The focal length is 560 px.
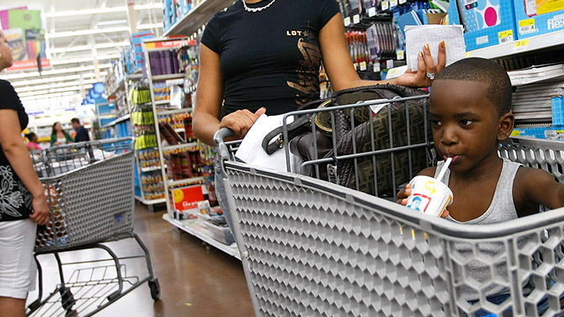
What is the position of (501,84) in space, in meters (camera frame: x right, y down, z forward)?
(0.47, -0.16, 1.16)

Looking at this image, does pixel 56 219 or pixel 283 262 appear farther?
pixel 56 219

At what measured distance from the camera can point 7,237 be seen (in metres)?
2.80

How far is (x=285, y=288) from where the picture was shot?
3.73 feet

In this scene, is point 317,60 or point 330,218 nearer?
point 330,218

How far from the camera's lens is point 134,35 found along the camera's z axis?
8.36 m

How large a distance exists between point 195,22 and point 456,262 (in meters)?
6.35

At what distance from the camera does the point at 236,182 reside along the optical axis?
1287 mm

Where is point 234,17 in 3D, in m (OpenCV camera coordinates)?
(-0.15, -0.45, 1.83)

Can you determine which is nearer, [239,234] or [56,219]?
[239,234]

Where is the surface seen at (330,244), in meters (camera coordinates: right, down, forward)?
(0.08, 0.14, 0.94)

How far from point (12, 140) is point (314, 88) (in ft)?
5.42

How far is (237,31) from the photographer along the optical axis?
1.79 meters

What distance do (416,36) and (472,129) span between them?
429 mm

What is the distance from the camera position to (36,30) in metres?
12.7

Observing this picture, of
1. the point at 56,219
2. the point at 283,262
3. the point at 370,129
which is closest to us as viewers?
the point at 283,262

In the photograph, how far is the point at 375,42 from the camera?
10.8 ft

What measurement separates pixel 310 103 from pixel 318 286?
2.00ft

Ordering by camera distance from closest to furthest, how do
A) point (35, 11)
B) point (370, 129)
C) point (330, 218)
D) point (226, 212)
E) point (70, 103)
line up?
point (330, 218) → point (370, 129) → point (226, 212) → point (35, 11) → point (70, 103)

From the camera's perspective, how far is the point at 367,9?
3327 mm

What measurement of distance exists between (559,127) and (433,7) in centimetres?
93

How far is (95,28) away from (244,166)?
22726mm

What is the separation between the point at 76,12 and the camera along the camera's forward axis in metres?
17.2
